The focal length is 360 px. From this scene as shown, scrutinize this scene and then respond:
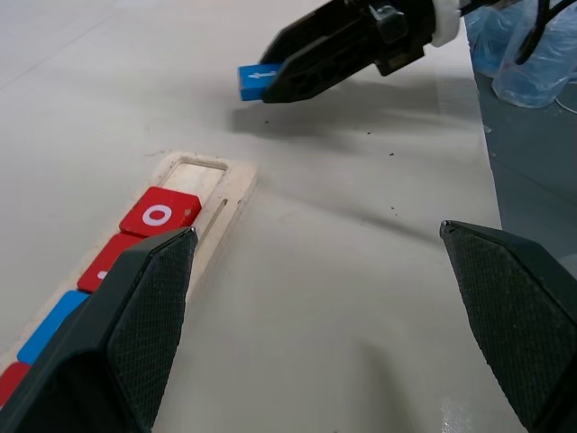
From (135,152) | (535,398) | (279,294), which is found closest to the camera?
(535,398)

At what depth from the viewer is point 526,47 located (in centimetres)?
25.8

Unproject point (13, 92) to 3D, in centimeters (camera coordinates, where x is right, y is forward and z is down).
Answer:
(-23.3, 29.2, -10.4)

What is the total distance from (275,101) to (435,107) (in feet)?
0.386

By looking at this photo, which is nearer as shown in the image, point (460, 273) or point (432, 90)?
point (460, 273)

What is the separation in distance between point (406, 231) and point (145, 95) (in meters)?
0.226

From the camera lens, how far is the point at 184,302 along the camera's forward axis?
3.68 inches

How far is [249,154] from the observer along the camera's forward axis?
22.5 cm

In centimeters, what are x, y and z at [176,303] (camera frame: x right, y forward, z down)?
(-2.8, 8.6, 2.1)

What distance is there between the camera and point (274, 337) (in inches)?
5.68

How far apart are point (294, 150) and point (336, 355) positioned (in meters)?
0.131

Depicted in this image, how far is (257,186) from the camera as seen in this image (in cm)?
20.6

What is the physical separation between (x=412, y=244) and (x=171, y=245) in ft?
0.408

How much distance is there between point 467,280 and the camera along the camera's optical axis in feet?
0.295

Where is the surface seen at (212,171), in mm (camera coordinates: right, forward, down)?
(-47, 214, -27)

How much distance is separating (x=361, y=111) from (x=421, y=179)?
75mm

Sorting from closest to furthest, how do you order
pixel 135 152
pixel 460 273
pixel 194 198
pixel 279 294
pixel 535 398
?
pixel 535 398 < pixel 460 273 < pixel 279 294 < pixel 194 198 < pixel 135 152

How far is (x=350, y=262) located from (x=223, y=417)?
3.30 inches

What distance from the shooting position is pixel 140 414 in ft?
0.216

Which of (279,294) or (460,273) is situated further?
(279,294)

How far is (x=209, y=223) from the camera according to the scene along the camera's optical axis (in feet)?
0.603

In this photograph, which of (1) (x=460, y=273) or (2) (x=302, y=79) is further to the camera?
(2) (x=302, y=79)

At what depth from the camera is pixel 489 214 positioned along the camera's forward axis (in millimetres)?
184
